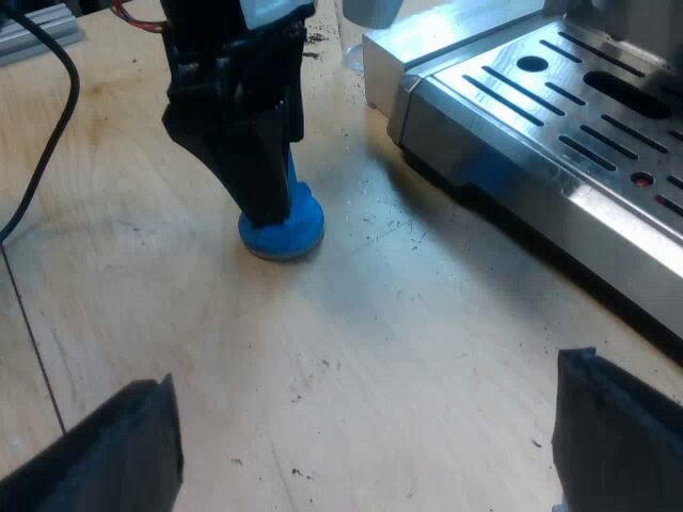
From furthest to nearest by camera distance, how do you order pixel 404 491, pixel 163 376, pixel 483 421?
1. pixel 163 376
2. pixel 483 421
3. pixel 404 491

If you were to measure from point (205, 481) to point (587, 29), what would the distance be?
13.58 inches

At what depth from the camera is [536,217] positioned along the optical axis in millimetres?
344

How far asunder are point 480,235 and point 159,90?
285 millimetres

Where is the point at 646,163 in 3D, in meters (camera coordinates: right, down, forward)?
(0.145, -0.051, 0.323)

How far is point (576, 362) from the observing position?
0.10 meters

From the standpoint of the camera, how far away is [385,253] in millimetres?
371

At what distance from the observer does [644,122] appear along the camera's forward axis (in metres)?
0.34

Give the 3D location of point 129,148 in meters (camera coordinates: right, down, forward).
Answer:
(-0.154, -0.083, 0.456)

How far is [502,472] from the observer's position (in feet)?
0.91

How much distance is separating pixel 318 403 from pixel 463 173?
16.1 centimetres

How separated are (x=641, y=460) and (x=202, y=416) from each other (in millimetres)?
249

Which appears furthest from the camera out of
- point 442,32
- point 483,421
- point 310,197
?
point 442,32

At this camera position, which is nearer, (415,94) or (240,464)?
(240,464)

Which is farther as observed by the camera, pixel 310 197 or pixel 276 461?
pixel 310 197

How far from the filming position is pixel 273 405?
30.5 centimetres

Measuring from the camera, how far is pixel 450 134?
0.37 m

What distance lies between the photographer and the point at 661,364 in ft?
1.01

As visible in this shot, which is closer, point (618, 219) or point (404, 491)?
point (404, 491)

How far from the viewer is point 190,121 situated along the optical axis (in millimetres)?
272

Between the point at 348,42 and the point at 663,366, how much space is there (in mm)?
328

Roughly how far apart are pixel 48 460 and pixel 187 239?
32.0 cm

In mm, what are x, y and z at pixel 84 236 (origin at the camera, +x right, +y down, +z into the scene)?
(-160, -19, 395)
